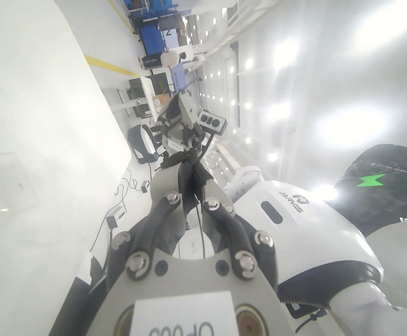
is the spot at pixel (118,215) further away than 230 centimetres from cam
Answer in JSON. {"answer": false}
